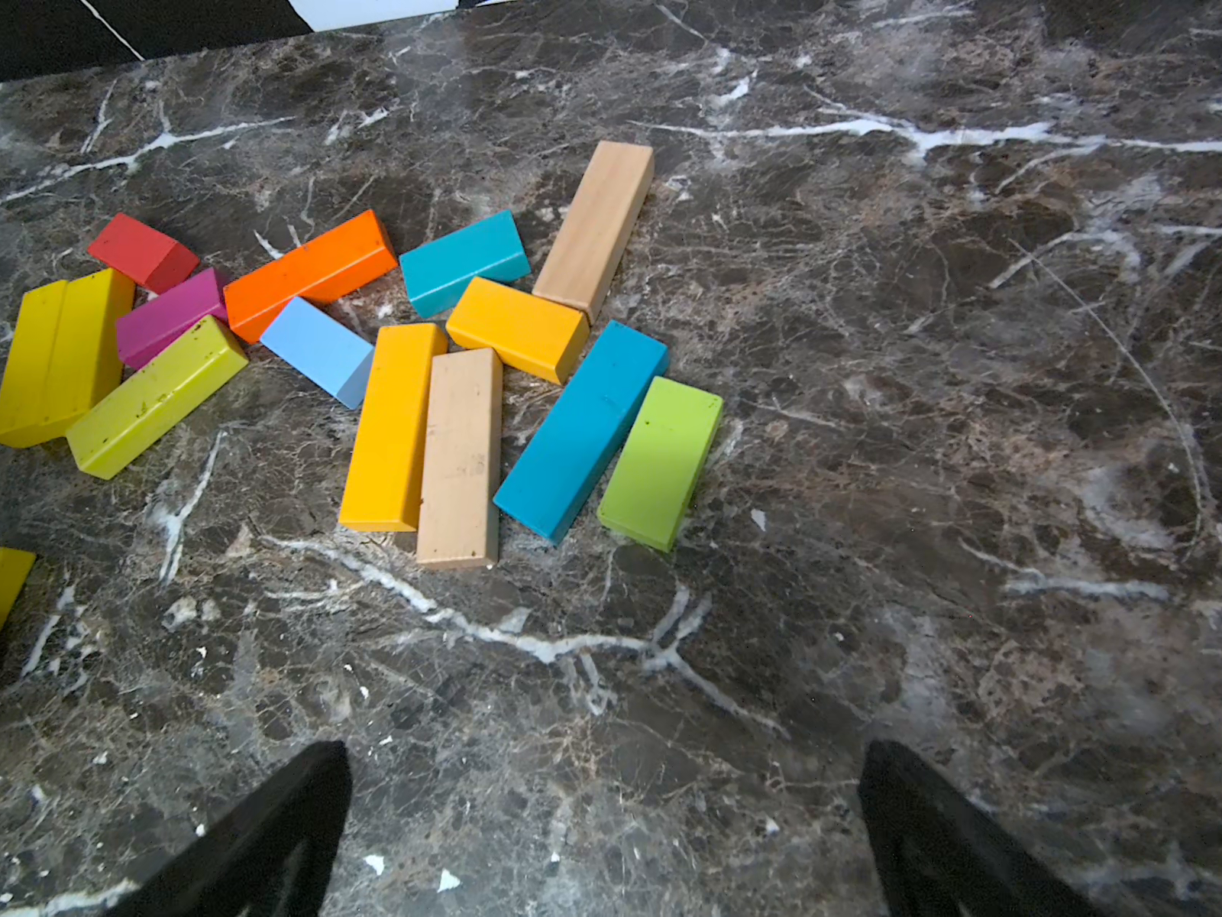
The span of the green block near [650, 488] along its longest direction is 6.1cm.
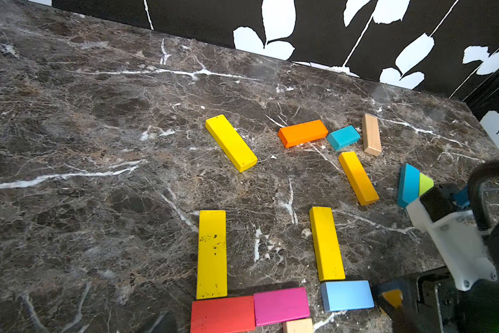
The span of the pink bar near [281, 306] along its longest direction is 5.9cm.
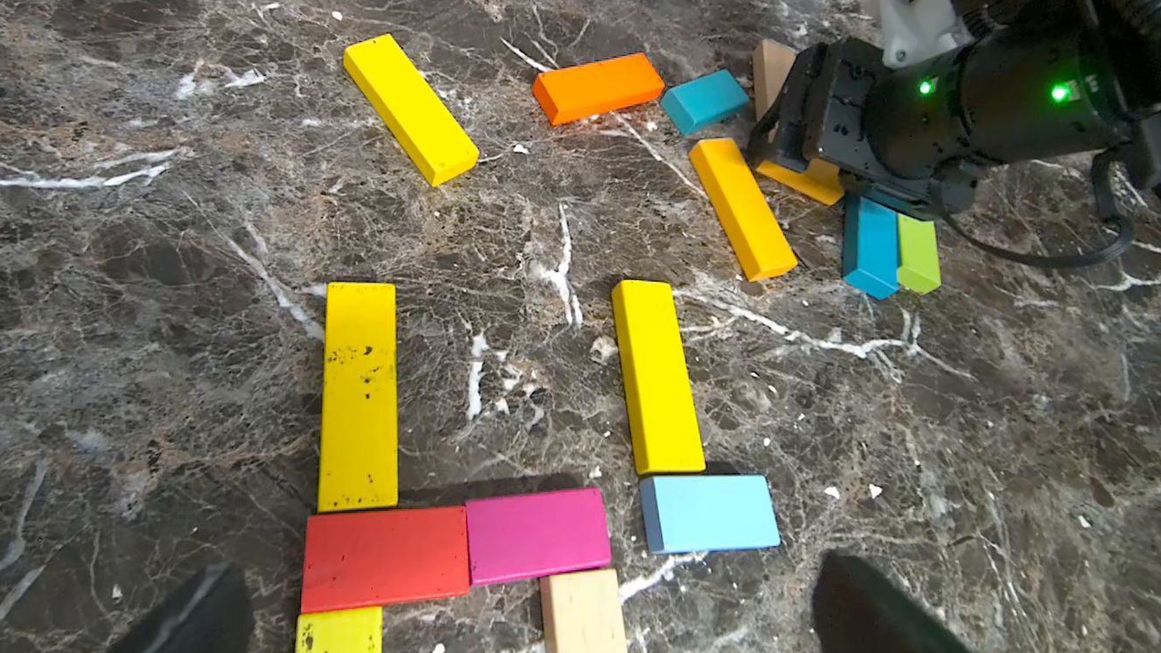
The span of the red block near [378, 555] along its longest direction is 5.9cm.
